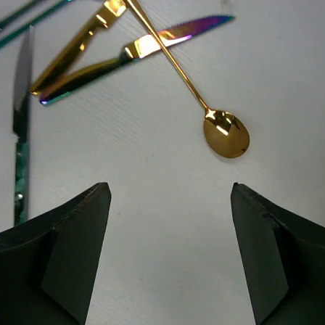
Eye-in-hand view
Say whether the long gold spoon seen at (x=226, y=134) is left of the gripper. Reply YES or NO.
NO
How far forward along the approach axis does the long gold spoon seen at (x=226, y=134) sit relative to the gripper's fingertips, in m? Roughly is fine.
0.11
